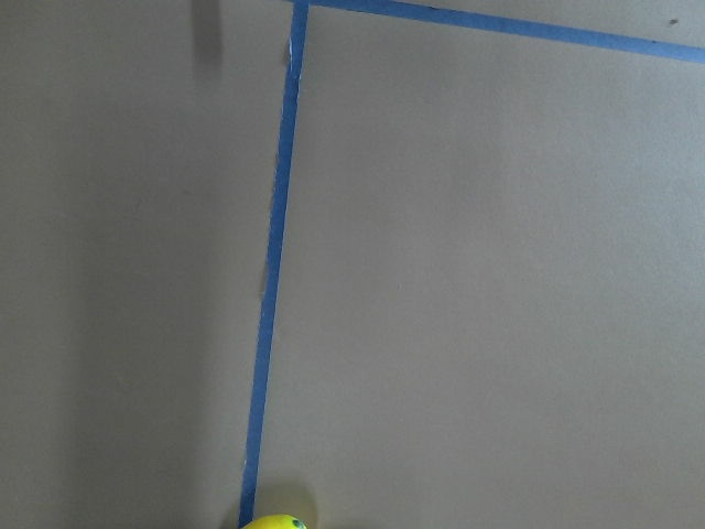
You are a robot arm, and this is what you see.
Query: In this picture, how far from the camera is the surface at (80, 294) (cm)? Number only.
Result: 33.9
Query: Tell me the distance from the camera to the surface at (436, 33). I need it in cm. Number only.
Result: 34.4
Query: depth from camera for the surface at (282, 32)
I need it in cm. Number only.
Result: 33.7
